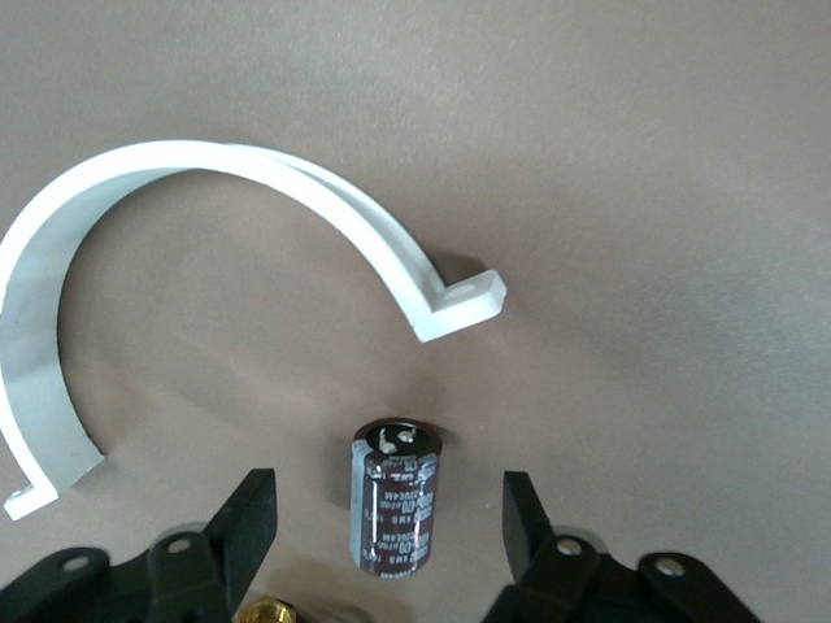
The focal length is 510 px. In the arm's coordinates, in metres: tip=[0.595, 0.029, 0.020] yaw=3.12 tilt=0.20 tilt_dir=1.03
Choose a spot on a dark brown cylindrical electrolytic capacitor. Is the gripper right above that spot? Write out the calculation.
Dark brown cylindrical electrolytic capacitor: at (396, 453)
Going straight down, the gripper lands at: (388, 507)
Offset right in the image ≈ 0.003 m
Offset up in the image ≈ 0.017 m
Image right, in the arm's axes = (cos(yaw), sin(yaw)) = (cos(3.12), sin(3.12)) = (-1.000, 0.022)
Image up, in the arm's axes = (-sin(yaw), cos(yaw)) = (-0.022, -1.000)
Move = offset right × image right + offset up × image up = 0.003 × (-1.000, 0.022) + 0.017 × (-0.022, -1.000) = (-0.003, -0.017) m
Goal = tip + move = (0.595, 0.029) + (-0.003, -0.017) = (0.592, 0.012) m
Length of the move = √((-0.003)² + (-0.017)²) = 0.017 m
Lined up (within 0.02 m)? 0.017 < 0.02, so yes
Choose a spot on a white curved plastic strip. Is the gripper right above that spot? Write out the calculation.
White curved plastic strip: at (44, 434)
Going straight down, the gripper lands at: (388, 507)
Offset right in the image ≈ -0.127 m
Offset up in the image ≈ 0.016 m
Image right, in the arm's axes = (cos(yaw), sin(yaw)) = (cos(3.12), sin(3.12)) = (-1.000, 0.022)
Image up, in the arm's axes = (-sin(yaw), cos(yaw)) = (-0.022, -1.000)
Move = offset right × image right + offset up × image up = -0.127 × (-1.000, 0.022) + 0.016 × (-0.022, -1.000) = (0.127, -0.019) m
Goal = tip + move = (0.595, 0.029) + (0.127, -0.019) = (0.722, 0.010) m
Length of the move = √(0.127² + (-0.019)²) = 0.128 m
Lined up (within 0.02 m)? 0.128 ≥ 0.02, so no
